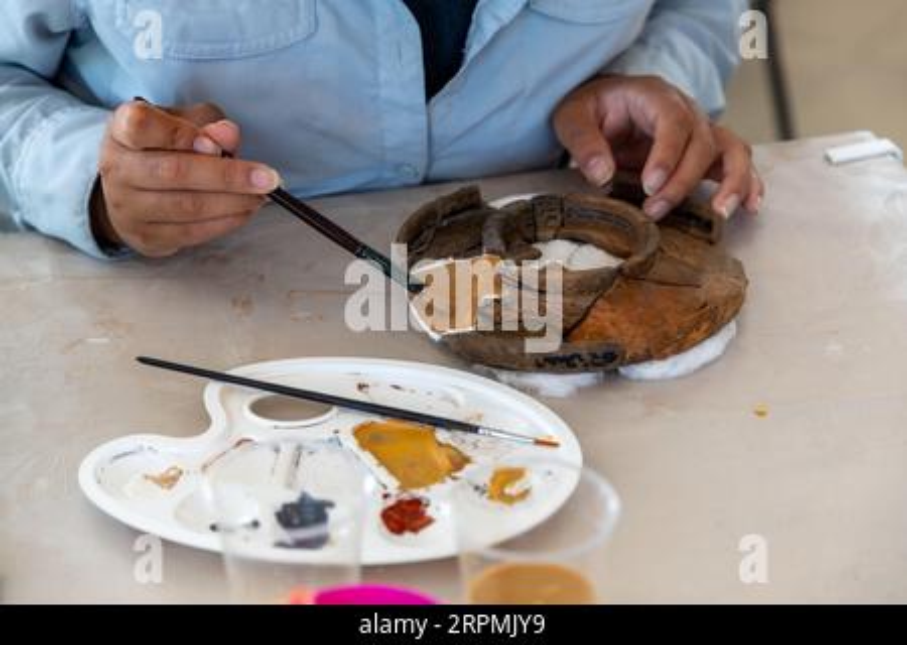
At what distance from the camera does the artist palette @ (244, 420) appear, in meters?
0.852 meters, roughly.
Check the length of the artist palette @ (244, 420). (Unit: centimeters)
It comes to about 21.8 centimeters.
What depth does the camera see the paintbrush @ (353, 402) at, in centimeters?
About 85.2 centimeters from the camera.
